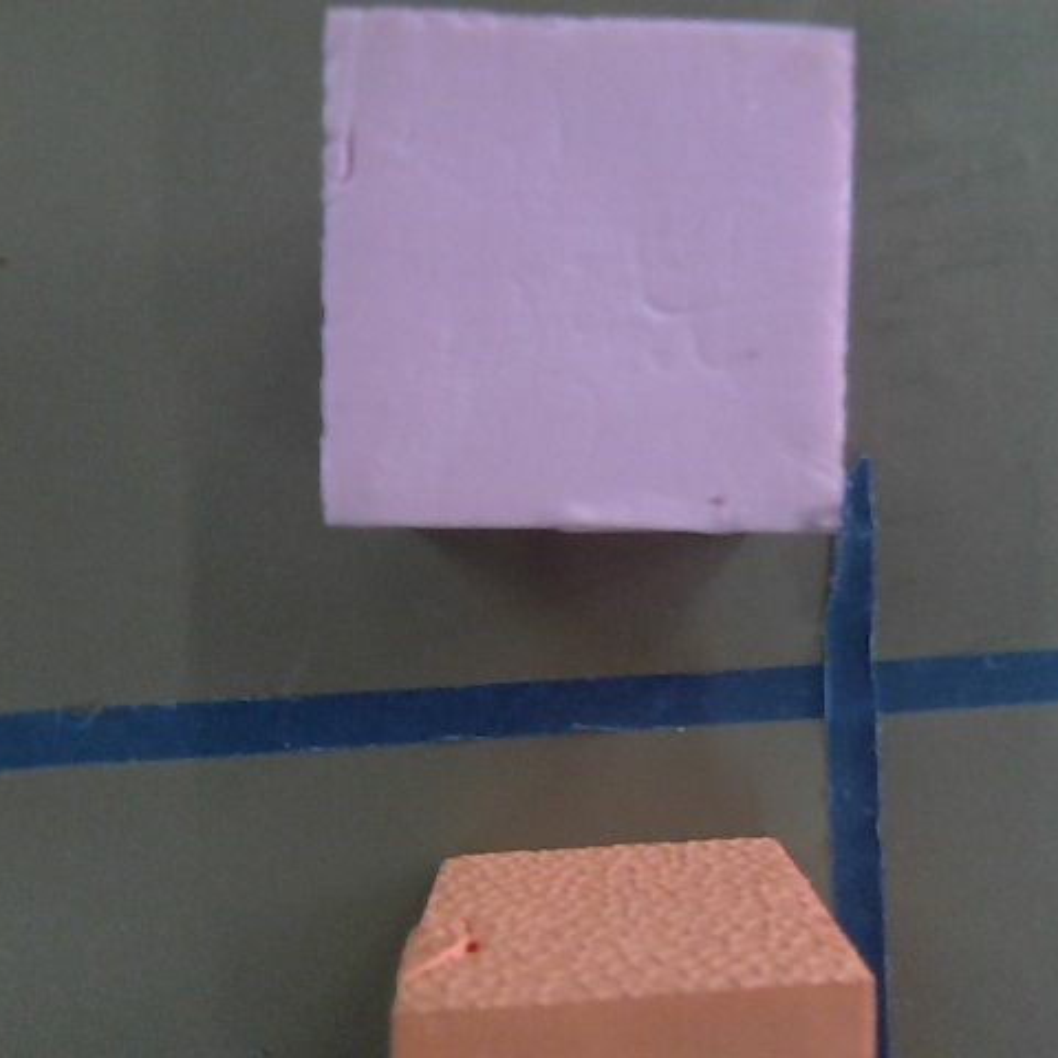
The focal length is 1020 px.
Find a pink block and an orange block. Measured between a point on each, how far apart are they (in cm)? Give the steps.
Pink block: at (587, 252), depth ≈ 12.3 cm
Orange block: at (691, 948), depth ≈ 13.6 cm
Difference across the image ≈ 9.0 cm
Depth difference = 13.6 - 12.3 = 1.3 cm
Total distance = √(difference across the image² + depth difference²) = √(9.0² + 1.3²) = 9.1 cm
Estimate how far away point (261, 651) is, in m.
0.179
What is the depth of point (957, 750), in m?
0.190
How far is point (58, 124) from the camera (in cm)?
17.6
